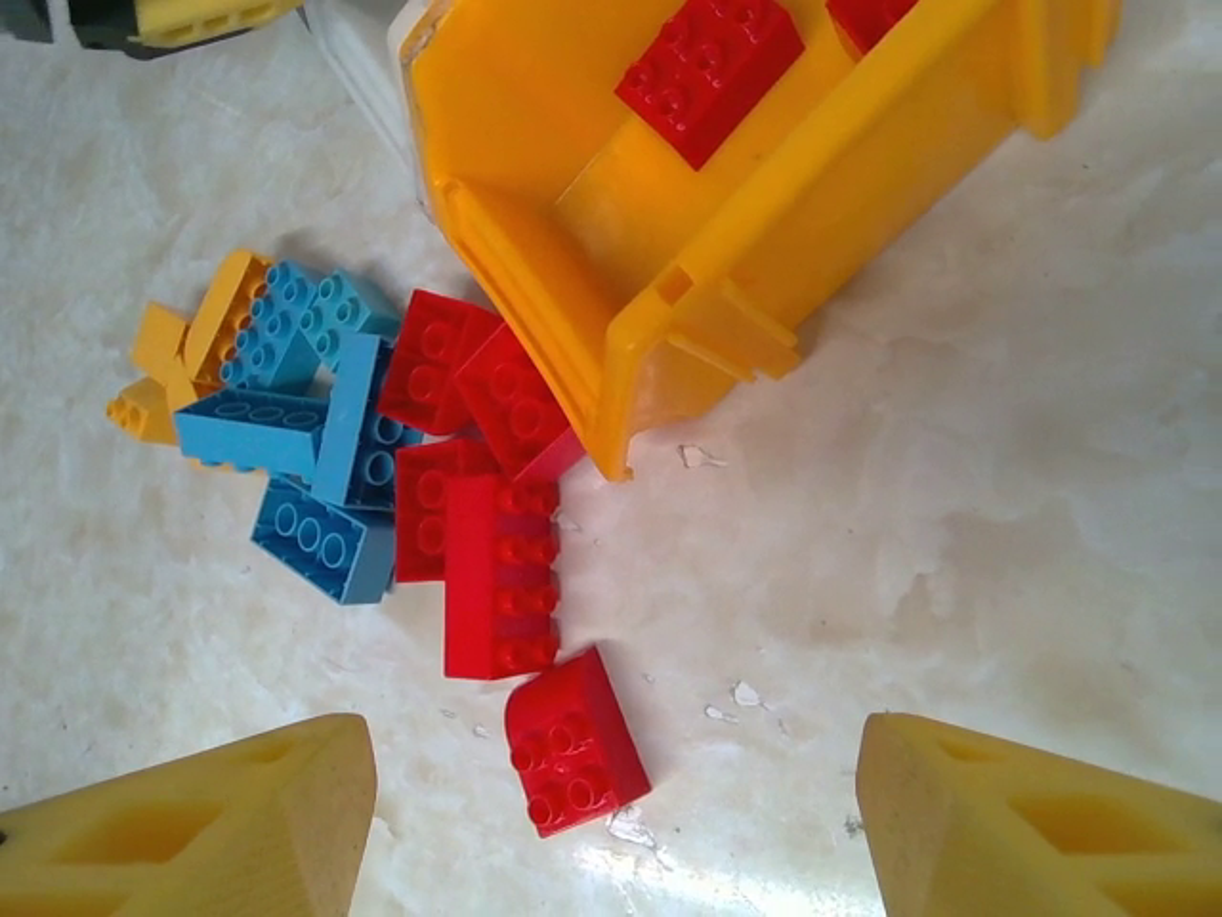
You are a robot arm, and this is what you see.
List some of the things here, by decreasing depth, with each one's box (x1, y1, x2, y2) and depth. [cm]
orange toy brick: [107, 376, 178, 445]; 35.6 cm
orange toy brick: [132, 302, 189, 386]; 34.8 cm
orange toy brick: [166, 359, 221, 413]; 33.4 cm
orange toy brick: [183, 250, 271, 386]; 32.7 cm
light blue toy brick: [220, 294, 319, 394]; 32.1 cm
light blue toy brick: [265, 260, 325, 317]; 31.6 cm
light blue toy brick: [300, 271, 401, 371]; 29.8 cm
blue toy brick: [174, 390, 328, 481]; 28.5 cm
light blue toy brick: [252, 478, 395, 606]; 27.9 cm
light blue toy brick: [311, 334, 422, 512]; 27.8 cm
red toy brick: [378, 290, 502, 436]; 27.0 cm
red toy brick: [395, 439, 496, 583]; 26.7 cm
red toy brick: [454, 325, 584, 481]; 24.8 cm
red toy brick: [443, 474, 559, 680]; 23.5 cm
red toy brick: [506, 648, 651, 837]; 22.3 cm
red toy brick: [615, 0, 804, 170]; 22.0 cm

